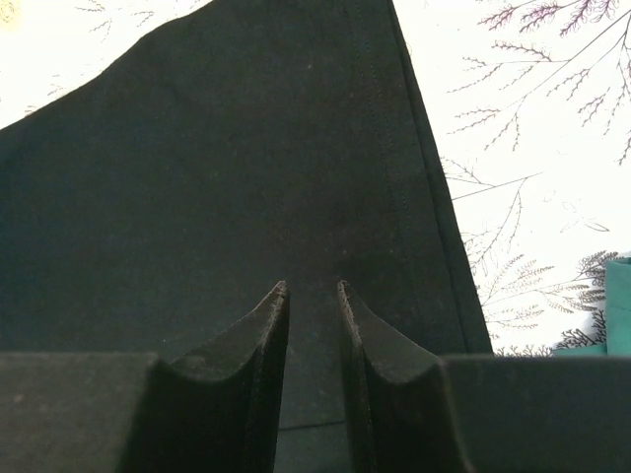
Question: How much extra depth does the point at (29, 116) have over the point at (462, 170)?
Answer: 8.3 centimetres.

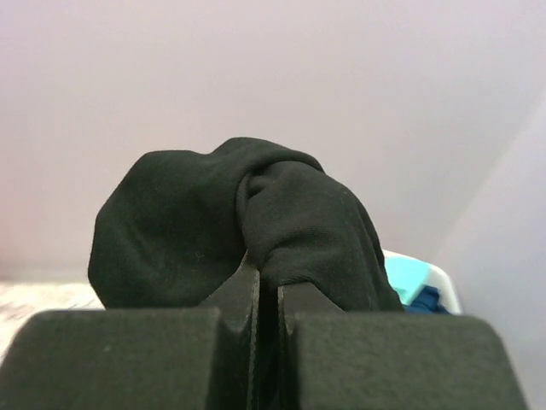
Question: How much extra depth does the point at (488, 289) have over the point at (93, 160)?
Answer: 8.1 centimetres.

